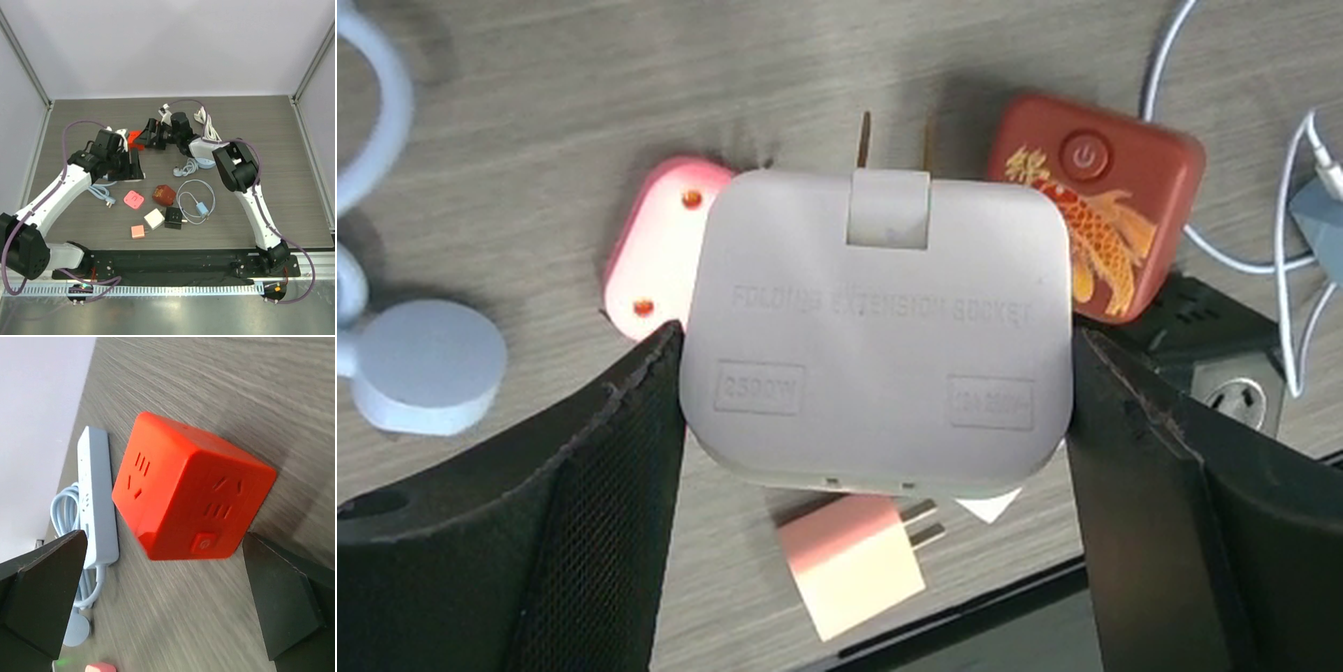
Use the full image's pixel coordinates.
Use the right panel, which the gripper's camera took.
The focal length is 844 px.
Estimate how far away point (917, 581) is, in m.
0.307
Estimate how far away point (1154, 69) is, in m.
0.302
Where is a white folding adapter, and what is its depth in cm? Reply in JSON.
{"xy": [879, 338], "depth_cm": 13.6}
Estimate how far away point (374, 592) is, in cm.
5.2
